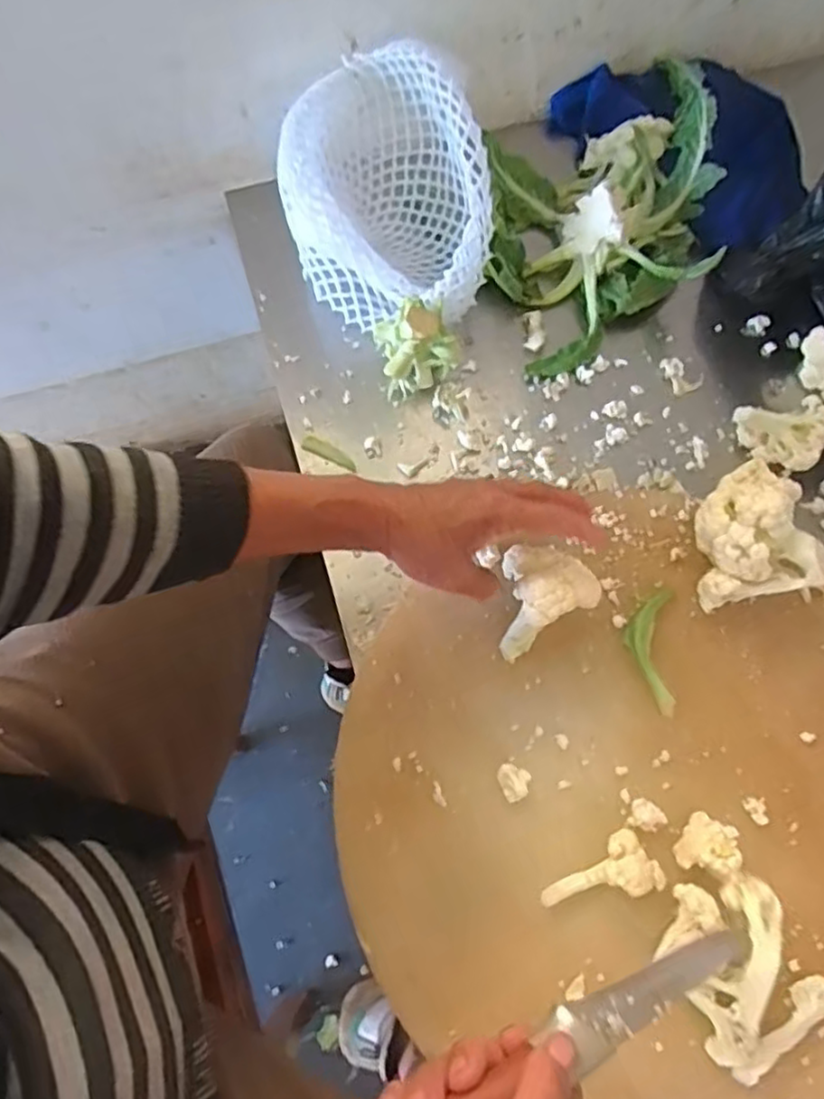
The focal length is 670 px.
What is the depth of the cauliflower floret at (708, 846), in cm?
41.2
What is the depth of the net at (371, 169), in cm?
57.7
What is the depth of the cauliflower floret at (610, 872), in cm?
41.2
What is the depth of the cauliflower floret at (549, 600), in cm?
45.1
